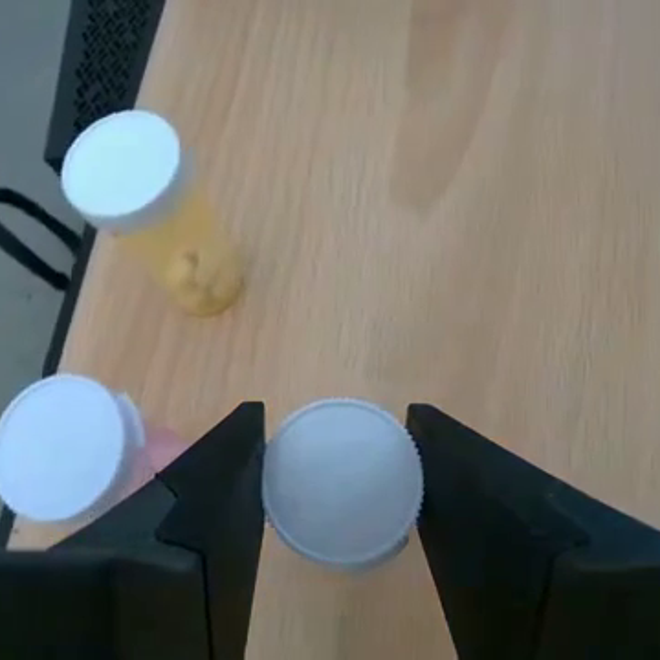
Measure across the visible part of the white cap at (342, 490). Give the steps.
Physical size ≈ 2.6 cm
Opposite edges: (342, 400), (342, 567)
Size in the image = 567 - 400 = 167 px
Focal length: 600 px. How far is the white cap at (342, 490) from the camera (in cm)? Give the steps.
Depth = focal length * physical size / size in the image = 600 * 2.6 / 167 = 9.3 cm
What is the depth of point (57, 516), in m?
0.097
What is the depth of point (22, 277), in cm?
120.8
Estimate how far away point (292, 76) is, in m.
0.199
